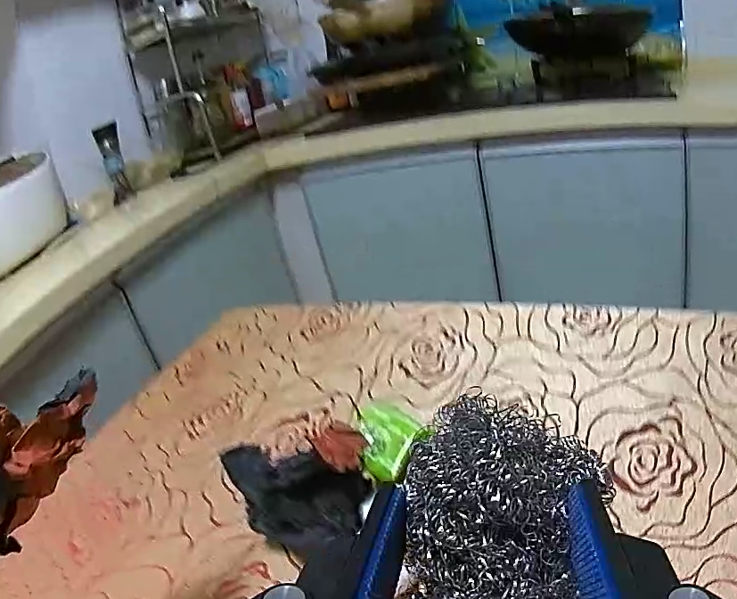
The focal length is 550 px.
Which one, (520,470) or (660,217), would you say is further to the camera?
(660,217)

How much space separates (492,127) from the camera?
0.905 meters

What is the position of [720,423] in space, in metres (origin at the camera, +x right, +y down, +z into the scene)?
(0.221, 0.076, 0.290)

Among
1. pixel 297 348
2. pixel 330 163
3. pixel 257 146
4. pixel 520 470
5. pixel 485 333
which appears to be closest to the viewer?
pixel 520 470

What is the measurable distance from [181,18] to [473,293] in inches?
38.06

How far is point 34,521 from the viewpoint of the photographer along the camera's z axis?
398 millimetres

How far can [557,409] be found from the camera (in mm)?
351

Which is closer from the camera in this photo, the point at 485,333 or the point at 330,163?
the point at 485,333

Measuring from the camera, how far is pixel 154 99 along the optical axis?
1.267 metres

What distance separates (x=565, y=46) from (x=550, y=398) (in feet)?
2.845

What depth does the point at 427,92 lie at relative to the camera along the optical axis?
1.188m

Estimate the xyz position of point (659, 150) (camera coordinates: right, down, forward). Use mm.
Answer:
(471, -265, 802)

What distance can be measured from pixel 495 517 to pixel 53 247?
105.5 centimetres

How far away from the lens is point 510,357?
1.380 feet

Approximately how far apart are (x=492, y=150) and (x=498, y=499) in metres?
0.893

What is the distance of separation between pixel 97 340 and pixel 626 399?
0.680 meters

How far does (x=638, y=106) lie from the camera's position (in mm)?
792

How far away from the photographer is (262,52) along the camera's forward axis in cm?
152.1

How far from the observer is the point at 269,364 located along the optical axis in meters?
0.520

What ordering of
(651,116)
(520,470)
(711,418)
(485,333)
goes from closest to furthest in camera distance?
(520,470) < (711,418) < (485,333) < (651,116)

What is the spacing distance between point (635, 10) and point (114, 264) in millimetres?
998

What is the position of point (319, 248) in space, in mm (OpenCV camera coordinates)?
(-104, -107, 1149)

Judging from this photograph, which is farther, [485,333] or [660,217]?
[660,217]
